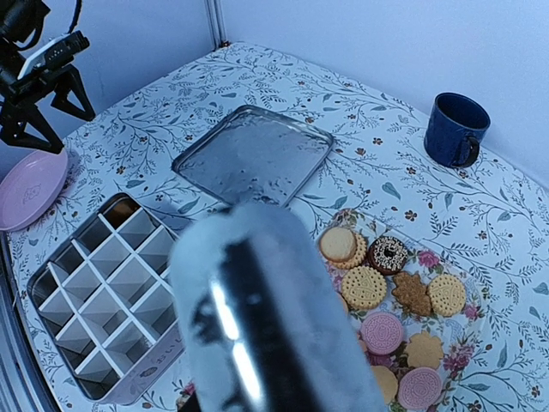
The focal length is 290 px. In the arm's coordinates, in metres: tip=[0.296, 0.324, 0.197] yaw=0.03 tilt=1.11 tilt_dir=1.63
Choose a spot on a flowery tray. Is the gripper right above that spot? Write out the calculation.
Flowery tray: pixel (458, 330)
Going straight down, the gripper lands at: (291, 383)
Gap right in the picture ~ 0.180 m
Gap up in the picture ~ 0.030 m
Picture right, in the arm's axes = (cos(yaw), sin(yaw)) = (cos(0.03), sin(0.03)) = (1.000, 0.030)
Picture up, in the arm's axes = (-sin(yaw), cos(yaw)) = (-0.030, 1.000)
Move = gap right * picture right + gap up * picture up = 0.180 * (1.000, 0.030) + 0.030 * (-0.030, 1.000) = (0.179, 0.035) m
Goal = tip + move = (0.296, 0.324) + (0.179, 0.035) = (0.475, 0.359) m
Length of the move = sqrt(0.179**2 + 0.035**2) = 0.182 m
Lined up (within 0.02 m)? 0.182 >= 0.02, so no
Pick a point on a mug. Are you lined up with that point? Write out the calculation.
Mug: pixel (464, 132)
Going straight down, the gripper lands at: (291, 383)
Gap right in the picture ~ 0.246 m
Gap up in the picture ~ 0.255 m
Picture right, in the arm's axes = (cos(yaw), sin(yaw)) = (cos(0.03), sin(0.03)) = (1.000, 0.030)
Picture up, in the arm's axes = (-sin(yaw), cos(yaw)) = (-0.030, 1.000)
Move = gap right * picture right + gap up * picture up = 0.246 * (1.000, 0.030) + 0.255 * (-0.030, 1.000) = (0.238, 0.262) m
Goal = tip + move = (0.296, 0.324) + (0.238, 0.262) = (0.534, 0.586) m
Length of the move = sqrt(0.238**2 + 0.262**2) = 0.354 m
Lined up (within 0.02 m)? 0.354 >= 0.02, so no
